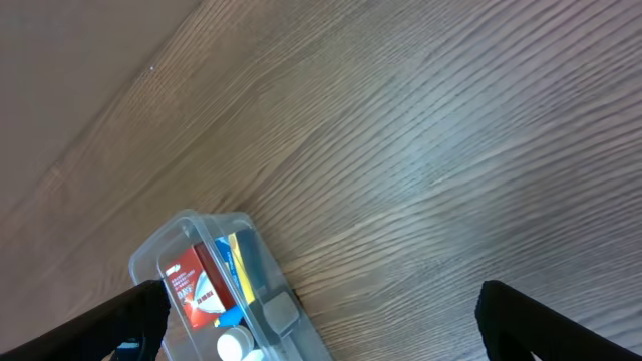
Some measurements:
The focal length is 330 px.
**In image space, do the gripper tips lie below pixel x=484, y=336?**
no

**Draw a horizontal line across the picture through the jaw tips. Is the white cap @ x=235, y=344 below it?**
yes

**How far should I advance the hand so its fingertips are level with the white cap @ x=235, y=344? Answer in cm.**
14.0

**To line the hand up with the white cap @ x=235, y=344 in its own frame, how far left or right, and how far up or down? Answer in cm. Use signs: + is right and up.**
(-7.9, -19.7)

